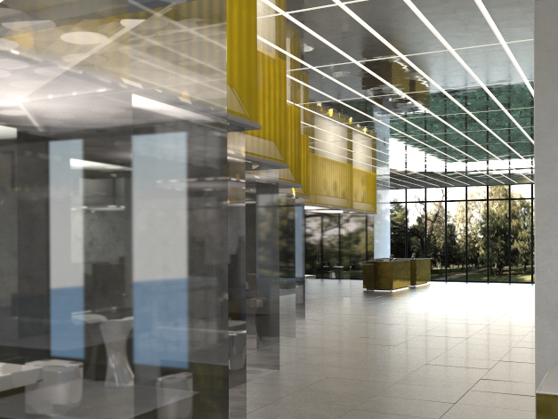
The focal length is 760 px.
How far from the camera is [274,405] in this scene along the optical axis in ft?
37.2

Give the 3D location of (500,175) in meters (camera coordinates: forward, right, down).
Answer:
(41.71, 11.31, -1.68)

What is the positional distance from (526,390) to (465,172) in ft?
89.5

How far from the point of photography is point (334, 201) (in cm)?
3223

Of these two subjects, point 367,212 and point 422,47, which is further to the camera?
point 367,212

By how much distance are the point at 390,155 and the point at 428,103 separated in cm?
1160

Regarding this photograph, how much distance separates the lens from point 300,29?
12.7m

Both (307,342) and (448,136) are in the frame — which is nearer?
(307,342)

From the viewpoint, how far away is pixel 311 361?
15.7 m

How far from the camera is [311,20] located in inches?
482

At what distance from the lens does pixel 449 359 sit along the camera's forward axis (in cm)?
1629

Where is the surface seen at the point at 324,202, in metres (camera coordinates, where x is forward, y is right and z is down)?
(31.11, 1.76, -0.26)

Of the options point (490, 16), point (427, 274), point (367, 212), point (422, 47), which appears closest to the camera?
point (490, 16)

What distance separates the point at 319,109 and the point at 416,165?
638 inches

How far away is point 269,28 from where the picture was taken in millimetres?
12580

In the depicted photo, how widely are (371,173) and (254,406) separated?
92.1 ft

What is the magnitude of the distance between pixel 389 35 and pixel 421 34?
0.52 m

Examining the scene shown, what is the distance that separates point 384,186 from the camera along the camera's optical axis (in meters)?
48.3

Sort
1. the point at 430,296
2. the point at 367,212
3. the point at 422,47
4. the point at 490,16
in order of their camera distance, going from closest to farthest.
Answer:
1. the point at 490,16
2. the point at 422,47
3. the point at 430,296
4. the point at 367,212

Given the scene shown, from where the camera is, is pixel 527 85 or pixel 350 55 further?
pixel 527 85

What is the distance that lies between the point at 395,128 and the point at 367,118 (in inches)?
89.6

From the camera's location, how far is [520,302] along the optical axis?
3263 cm

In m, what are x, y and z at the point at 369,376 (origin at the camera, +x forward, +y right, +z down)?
(14.02, 1.61, 3.04)
